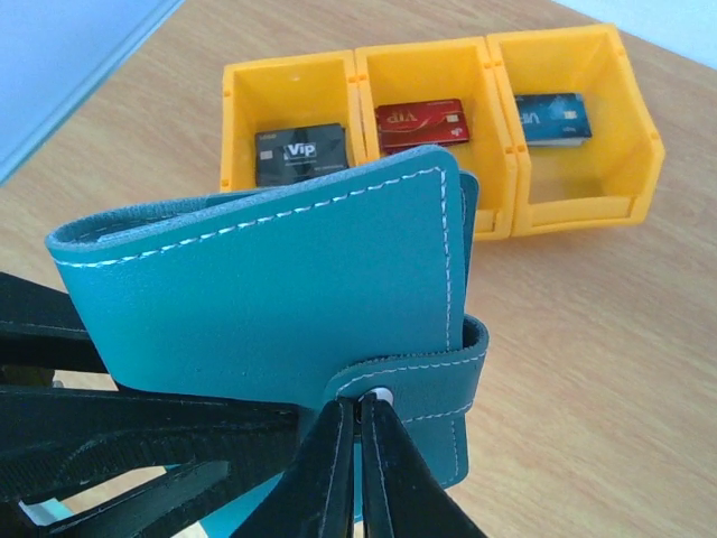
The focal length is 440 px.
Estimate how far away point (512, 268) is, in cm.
40.1
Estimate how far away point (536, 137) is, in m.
0.42
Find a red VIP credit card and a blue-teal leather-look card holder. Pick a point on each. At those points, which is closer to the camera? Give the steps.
Red VIP credit card: pixel (429, 122), depth ≈ 43.3 cm
Blue-teal leather-look card holder: pixel (312, 291), depth ≈ 7.5 cm
Compare the depths: 7.5 < 43.3
Closer: blue-teal leather-look card holder
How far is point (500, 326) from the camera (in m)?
0.39
